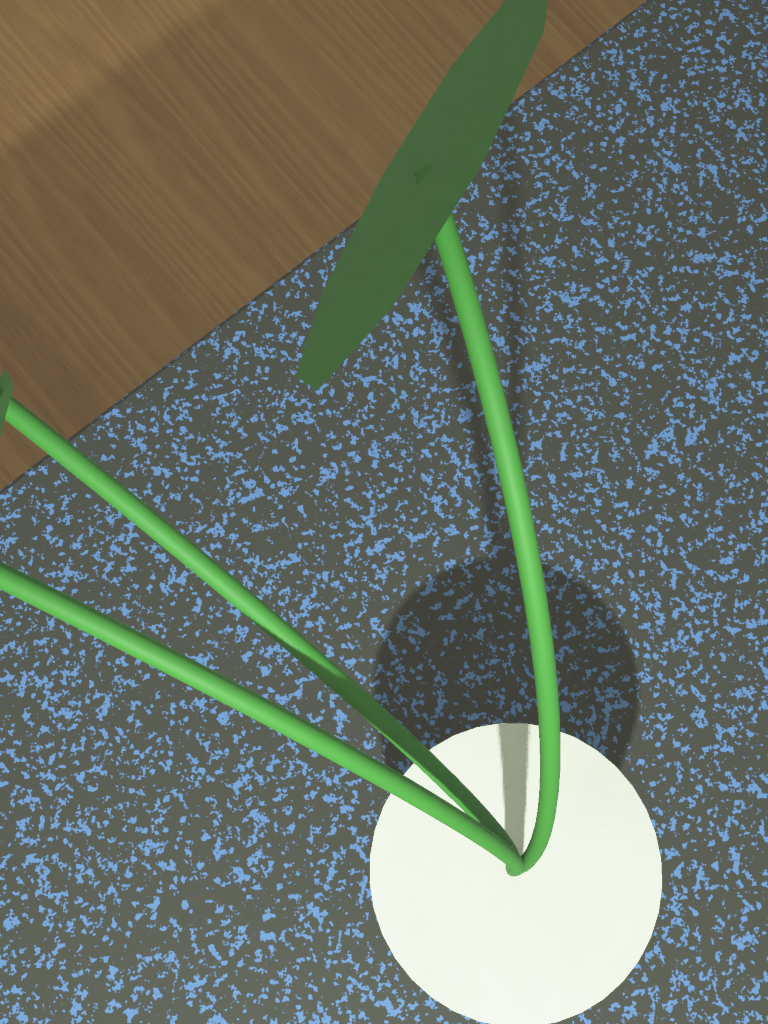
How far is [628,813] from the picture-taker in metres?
0.368

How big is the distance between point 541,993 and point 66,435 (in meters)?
0.831

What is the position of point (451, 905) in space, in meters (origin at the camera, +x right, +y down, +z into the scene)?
(0.019, 0.109, 0.361)

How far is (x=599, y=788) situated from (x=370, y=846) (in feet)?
0.326

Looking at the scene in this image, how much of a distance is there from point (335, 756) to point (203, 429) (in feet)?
0.862

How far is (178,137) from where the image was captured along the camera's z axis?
1.172 metres

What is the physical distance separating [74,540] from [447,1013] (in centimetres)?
20.4

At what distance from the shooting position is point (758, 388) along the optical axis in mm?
479

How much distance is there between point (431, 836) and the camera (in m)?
0.365

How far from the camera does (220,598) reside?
1.496 ft

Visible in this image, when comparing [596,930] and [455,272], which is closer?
[455,272]

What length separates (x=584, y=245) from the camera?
0.492 meters

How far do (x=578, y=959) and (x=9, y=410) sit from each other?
0.229 m

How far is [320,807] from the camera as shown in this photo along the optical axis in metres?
0.439

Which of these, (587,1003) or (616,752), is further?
(616,752)

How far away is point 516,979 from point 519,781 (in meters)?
0.053

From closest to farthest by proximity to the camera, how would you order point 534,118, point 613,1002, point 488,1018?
point 488,1018
point 613,1002
point 534,118

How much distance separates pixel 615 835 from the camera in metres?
0.366

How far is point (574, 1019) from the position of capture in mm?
424

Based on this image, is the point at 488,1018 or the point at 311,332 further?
the point at 488,1018

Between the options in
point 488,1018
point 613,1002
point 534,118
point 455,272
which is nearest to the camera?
point 455,272

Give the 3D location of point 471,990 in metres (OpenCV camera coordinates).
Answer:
(0.024, 0.131, 0.356)

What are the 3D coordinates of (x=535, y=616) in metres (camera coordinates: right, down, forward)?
(0.026, 0.018, 0.220)
